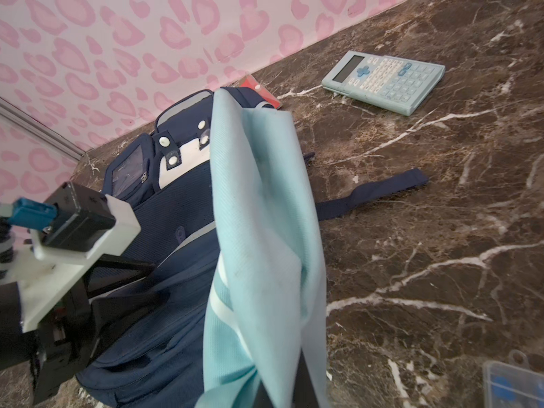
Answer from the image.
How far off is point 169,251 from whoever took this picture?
roughly 29 cm
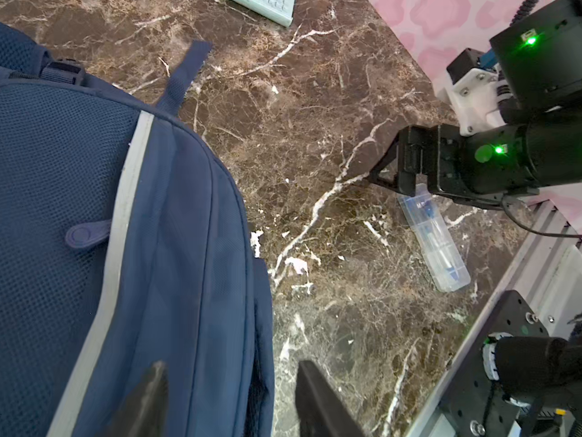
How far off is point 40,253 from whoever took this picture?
roughly 13 cm
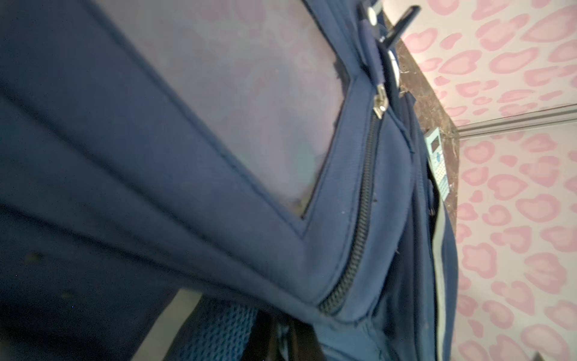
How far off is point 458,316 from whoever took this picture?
roughly 60 cm
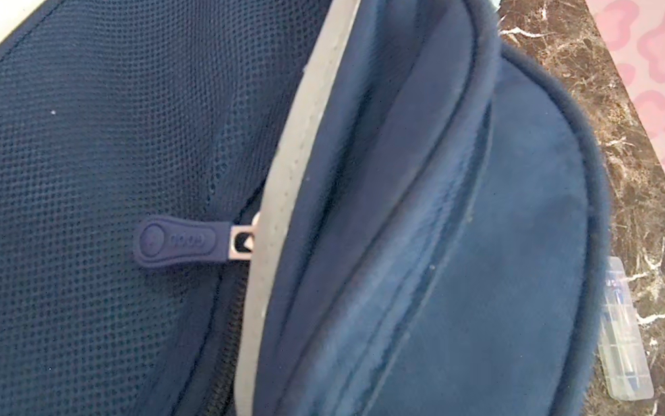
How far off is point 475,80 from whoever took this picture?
roughly 9 cm
